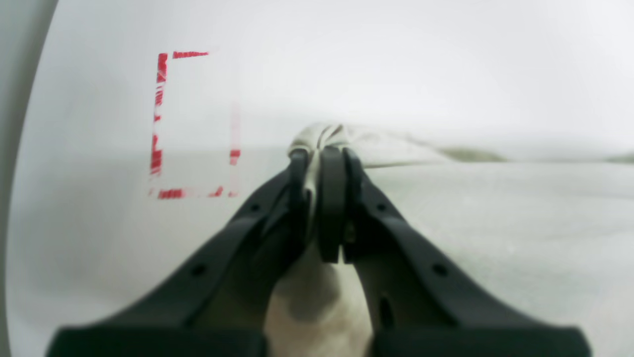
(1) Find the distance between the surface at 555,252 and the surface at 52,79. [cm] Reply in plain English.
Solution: Approximately 51.5 centimeters.
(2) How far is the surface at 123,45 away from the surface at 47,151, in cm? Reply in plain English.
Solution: It's about 13.9 centimeters.
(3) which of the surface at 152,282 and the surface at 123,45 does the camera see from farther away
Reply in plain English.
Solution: That's the surface at 123,45.
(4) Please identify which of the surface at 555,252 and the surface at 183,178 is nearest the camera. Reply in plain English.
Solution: The surface at 555,252 is in front.
